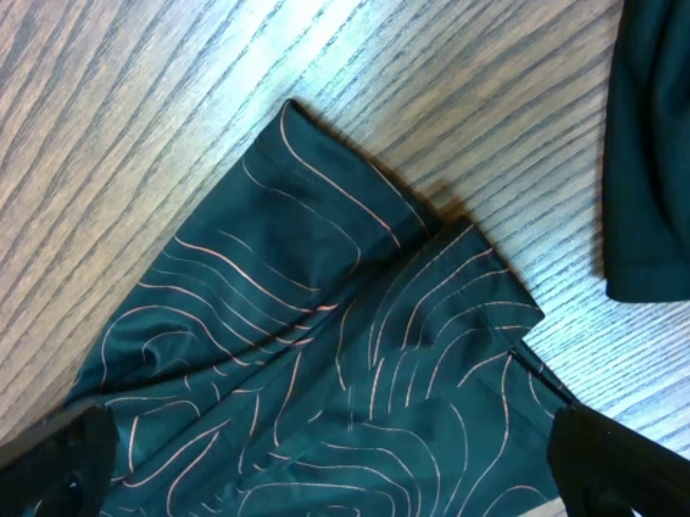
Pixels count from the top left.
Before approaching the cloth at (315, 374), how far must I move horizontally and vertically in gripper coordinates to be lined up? left by 0.008 m / down by 0.056 m
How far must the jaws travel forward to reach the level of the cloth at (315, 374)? 0.087 m
